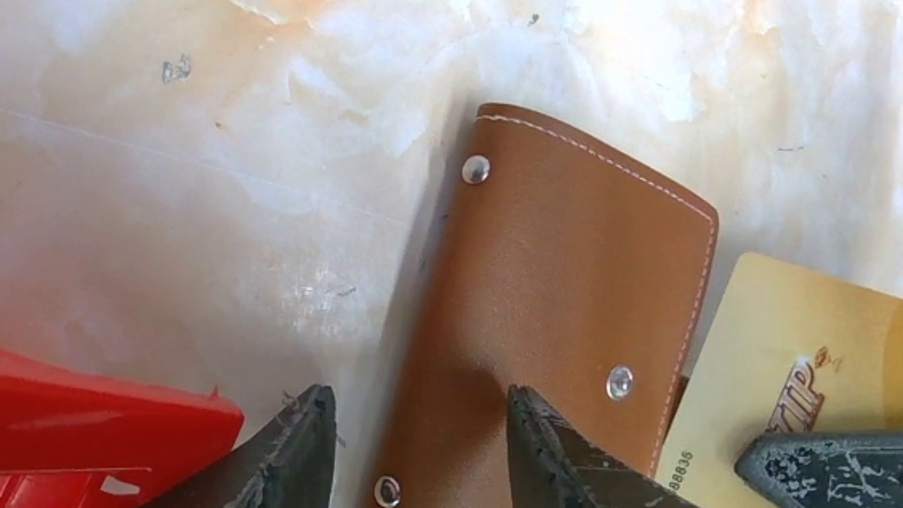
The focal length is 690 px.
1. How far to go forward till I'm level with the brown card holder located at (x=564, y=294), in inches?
1.0 inches
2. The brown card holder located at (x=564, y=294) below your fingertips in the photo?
No
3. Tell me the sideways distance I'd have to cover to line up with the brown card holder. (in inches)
Right: 1.3 inches
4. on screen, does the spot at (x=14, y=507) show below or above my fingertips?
Below
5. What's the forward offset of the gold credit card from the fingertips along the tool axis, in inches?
0.8 inches
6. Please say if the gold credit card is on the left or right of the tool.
Right
